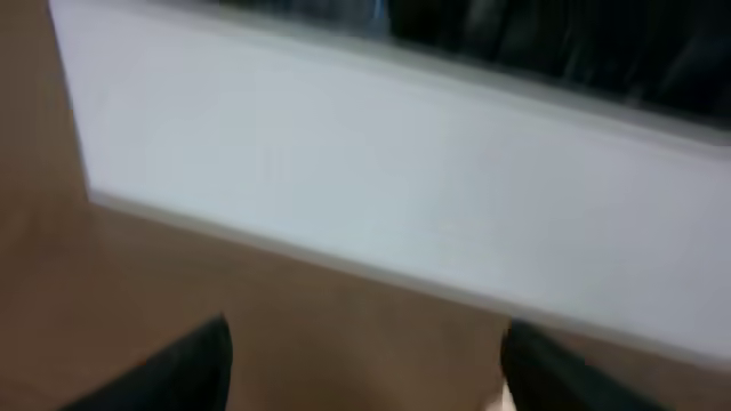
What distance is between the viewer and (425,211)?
61.9cm

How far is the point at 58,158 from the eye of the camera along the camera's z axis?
2.130 feet

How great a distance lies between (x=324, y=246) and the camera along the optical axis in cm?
68.3

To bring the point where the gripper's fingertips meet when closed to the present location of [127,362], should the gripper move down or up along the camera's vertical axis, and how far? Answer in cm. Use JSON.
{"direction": "down", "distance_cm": 16.8}

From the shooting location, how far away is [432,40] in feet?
1.794

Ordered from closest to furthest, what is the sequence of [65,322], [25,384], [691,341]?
[25,384] → [65,322] → [691,341]

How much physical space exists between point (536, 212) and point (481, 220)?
86 mm

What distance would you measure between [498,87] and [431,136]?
11.5 cm

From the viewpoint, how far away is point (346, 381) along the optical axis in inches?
20.54

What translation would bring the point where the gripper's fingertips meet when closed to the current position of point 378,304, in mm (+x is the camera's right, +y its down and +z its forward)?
(21, 142, 574)

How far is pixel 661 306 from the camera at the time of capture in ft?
2.099

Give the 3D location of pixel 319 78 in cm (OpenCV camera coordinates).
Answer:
(-7.1, -18.9, 54.6)

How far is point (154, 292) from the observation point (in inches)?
22.83

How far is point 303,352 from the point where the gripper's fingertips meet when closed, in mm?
496

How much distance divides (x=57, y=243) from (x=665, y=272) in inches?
40.19

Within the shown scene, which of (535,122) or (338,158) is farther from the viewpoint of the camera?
(338,158)

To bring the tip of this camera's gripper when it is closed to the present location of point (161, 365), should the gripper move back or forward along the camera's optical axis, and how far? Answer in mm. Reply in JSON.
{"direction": "back", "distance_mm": 28}

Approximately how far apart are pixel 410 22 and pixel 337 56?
0.120m

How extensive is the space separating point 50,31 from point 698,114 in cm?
100.0

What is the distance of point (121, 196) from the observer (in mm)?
708

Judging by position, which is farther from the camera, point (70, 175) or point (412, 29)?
point (70, 175)

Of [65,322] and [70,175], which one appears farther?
[70,175]

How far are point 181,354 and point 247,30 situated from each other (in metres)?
0.555

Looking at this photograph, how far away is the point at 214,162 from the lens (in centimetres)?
64.1

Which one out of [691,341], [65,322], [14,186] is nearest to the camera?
[65,322]

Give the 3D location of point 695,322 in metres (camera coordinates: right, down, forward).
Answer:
(0.576, 0.204, 0.646)

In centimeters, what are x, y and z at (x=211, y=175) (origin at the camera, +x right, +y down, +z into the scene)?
(-27.5, -5.5, 65.4)
